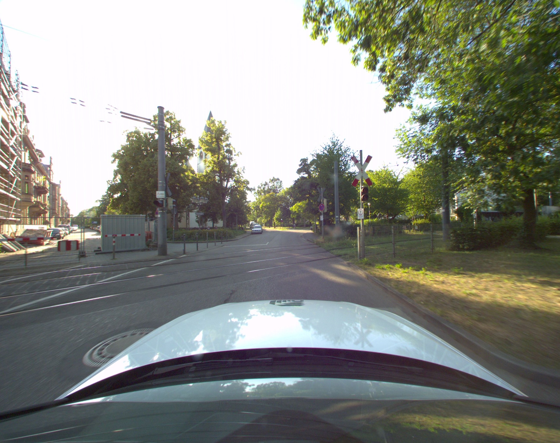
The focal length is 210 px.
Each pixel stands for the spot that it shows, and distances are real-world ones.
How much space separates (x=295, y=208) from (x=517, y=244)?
5011cm

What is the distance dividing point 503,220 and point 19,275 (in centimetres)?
2138

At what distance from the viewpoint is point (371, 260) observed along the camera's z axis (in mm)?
7559

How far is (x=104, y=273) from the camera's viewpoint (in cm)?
668

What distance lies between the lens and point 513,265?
240 inches

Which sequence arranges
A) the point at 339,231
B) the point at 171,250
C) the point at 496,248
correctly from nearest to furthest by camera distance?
the point at 496,248 → the point at 171,250 → the point at 339,231

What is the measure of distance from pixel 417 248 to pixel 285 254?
6823mm

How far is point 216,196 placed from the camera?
2971 centimetres

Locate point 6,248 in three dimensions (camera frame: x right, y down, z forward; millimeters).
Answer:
(-18400, 1855, 13882)

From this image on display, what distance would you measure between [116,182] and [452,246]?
4955cm

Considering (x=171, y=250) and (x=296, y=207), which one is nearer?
(x=171, y=250)

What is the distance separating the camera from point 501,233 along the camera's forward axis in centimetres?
1145

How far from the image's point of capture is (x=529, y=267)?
5.88 meters

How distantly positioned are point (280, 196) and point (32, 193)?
58.6 meters

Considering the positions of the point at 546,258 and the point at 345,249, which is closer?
the point at 546,258

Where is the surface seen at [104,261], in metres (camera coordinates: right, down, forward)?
(-7.77, 1.75, 9.05)

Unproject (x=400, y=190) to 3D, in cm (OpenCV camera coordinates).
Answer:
(1394, -348, 2500)

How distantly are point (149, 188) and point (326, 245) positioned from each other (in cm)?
2295

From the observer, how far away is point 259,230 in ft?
116

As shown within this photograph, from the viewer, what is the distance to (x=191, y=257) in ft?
32.2

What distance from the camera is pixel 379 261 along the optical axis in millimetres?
7420

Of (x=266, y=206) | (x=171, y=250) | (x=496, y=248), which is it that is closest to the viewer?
(x=496, y=248)

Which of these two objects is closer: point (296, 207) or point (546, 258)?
point (546, 258)
